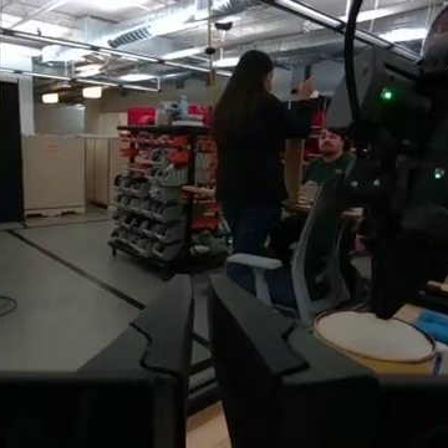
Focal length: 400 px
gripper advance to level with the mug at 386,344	6.9 in.
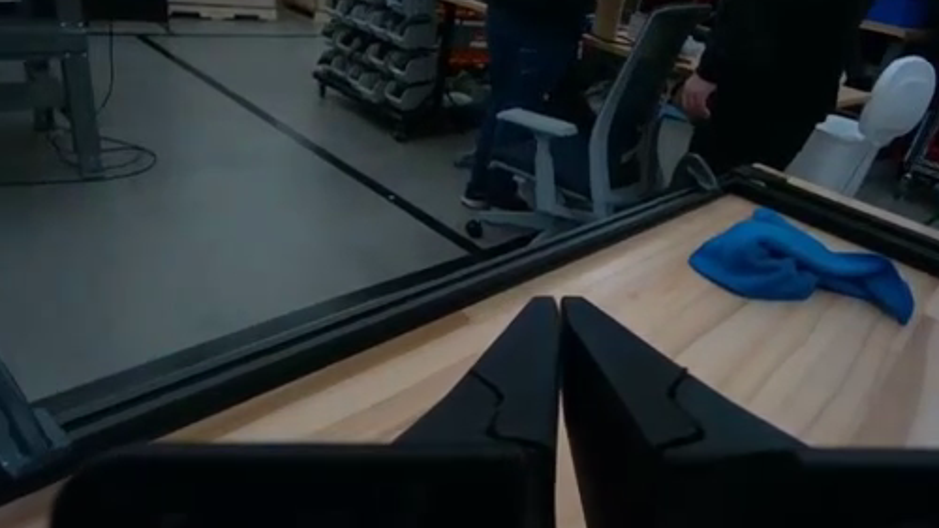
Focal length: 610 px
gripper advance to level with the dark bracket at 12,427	4.7 in.
